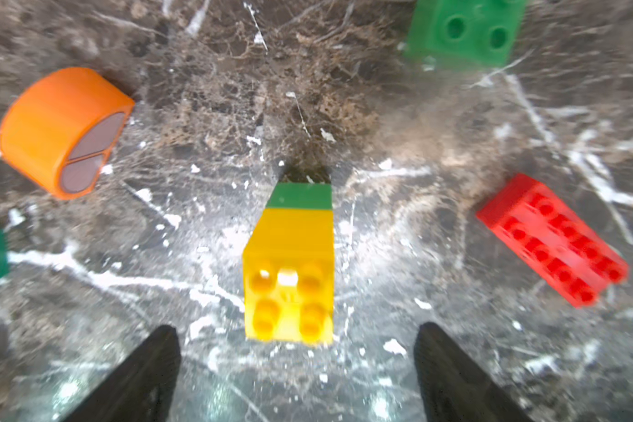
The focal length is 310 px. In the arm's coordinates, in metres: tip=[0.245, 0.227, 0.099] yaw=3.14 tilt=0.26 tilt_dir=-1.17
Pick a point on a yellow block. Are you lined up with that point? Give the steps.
Yellow block: pixel (288, 255)
Where the gripper would land: (302, 318)
Gap right in the image ≈ -0.006 m
Gap up in the image ≈ 0.020 m
Image right, in the arm's axes = (cos(yaw), sin(yaw)) = (cos(3.14), sin(3.14)) = (-1.000, 0.002)
Image up, in the arm's axes = (-sin(yaw), cos(yaw)) = (-0.002, -1.000)
Move = gap right × image right + gap up × image up = -0.006 × (-1.000, 0.002) + 0.020 × (-0.002, -1.000) = (0.006, -0.020) m
Target = tip + move = (0.245, 0.227) + (0.006, -0.020) = (0.251, 0.207) m
Length of the move = √(0.006² + (-0.020)²) = 0.021 m
Lined up (within 0.02 m)? 0.021 ≥ 0.02, so no
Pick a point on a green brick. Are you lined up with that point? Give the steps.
Green brick: pixel (294, 195)
Where the gripper would land: (302, 318)
Gap right in the image ≈ -0.011 m
Gap up in the image ≈ 0.022 m
Image right, in the arm's axes = (cos(yaw), sin(yaw)) = (cos(3.14), sin(3.14)) = (-1.000, 0.002)
Image up, in the arm's axes = (-sin(yaw), cos(yaw)) = (-0.002, -1.000)
Move = gap right × image right + gap up × image up = -0.011 × (-1.000, 0.002) + 0.022 × (-0.002, -1.000) = (0.011, -0.022) m
Target = tip + move = (0.245, 0.227) + (0.011, -0.022) = (0.256, 0.205) m
Length of the move = √(0.011² + (-0.022)²) = 0.025 m
Lined up (within 0.02 m)? 0.025 ≥ 0.02, so no
